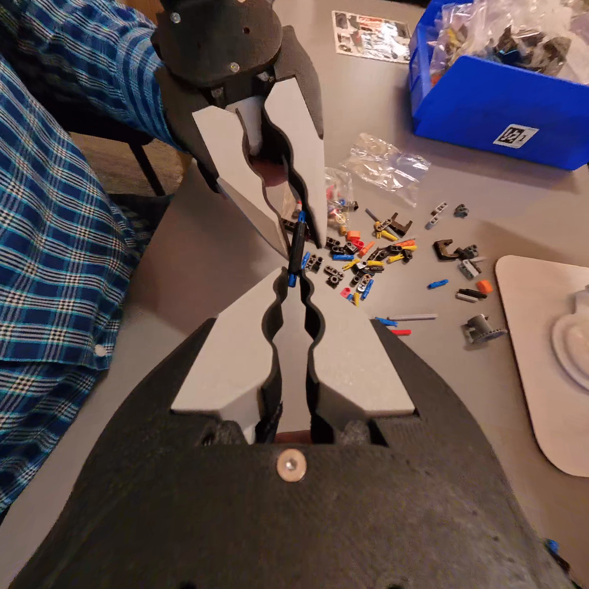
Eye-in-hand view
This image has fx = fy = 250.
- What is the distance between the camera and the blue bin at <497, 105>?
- 12.6 inches
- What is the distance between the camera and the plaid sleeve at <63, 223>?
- 6.9 inches
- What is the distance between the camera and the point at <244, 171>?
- 5.8 inches
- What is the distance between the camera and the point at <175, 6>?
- 5.6 inches
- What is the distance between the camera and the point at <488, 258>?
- 12.0 inches
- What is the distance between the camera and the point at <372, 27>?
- 19.3 inches
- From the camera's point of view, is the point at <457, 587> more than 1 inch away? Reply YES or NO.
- YES
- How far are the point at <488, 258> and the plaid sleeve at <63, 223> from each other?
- 16.7 inches
